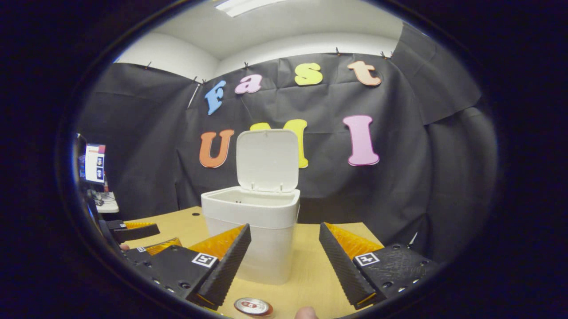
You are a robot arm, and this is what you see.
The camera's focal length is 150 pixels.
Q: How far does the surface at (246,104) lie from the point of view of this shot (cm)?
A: 85.9 centimeters
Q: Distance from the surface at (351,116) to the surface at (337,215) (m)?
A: 0.604 meters
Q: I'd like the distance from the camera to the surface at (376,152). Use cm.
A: 60.4 centimeters
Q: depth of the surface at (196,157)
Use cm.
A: 91.3 centimeters
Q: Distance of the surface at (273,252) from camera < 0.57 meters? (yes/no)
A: yes
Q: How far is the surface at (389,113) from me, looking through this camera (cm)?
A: 57.3 centimeters
